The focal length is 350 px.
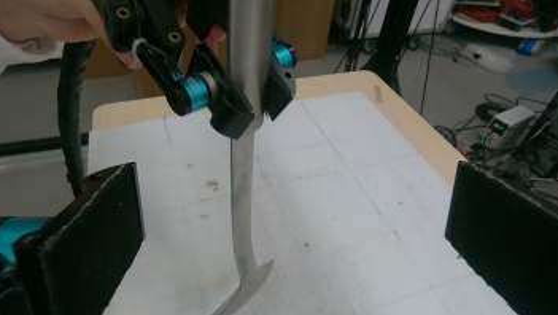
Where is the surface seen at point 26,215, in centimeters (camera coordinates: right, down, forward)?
(-88.6, 20.3, 114.6)

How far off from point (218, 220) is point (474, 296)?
12.10 inches

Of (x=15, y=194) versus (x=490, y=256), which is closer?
(x=490, y=256)

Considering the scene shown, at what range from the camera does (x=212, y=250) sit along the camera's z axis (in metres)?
0.406

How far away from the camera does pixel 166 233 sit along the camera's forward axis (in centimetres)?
41.9

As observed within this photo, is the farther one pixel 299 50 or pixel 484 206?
pixel 299 50

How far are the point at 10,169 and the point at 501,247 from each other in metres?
1.601

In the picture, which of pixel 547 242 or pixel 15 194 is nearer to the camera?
pixel 547 242

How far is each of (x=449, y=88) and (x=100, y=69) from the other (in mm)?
1949

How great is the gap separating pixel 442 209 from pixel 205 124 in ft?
1.264

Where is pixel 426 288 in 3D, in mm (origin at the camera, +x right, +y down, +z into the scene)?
(165, 148, 395)

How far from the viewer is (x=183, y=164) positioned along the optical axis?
0.510 metres

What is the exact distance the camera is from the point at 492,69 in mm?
2302

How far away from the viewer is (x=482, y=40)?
8.618 feet

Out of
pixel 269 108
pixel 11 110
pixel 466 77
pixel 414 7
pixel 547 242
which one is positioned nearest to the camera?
pixel 547 242

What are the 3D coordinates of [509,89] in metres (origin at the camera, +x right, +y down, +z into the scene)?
(1.362, -0.400, 2.132)

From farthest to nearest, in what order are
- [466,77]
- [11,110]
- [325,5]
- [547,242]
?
[466,77], [325,5], [11,110], [547,242]

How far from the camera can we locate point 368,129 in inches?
24.11

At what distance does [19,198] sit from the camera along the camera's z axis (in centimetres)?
119.2

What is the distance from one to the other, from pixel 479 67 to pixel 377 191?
2230 millimetres

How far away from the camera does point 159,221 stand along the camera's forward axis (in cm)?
43.0

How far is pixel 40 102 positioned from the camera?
156.7 centimetres
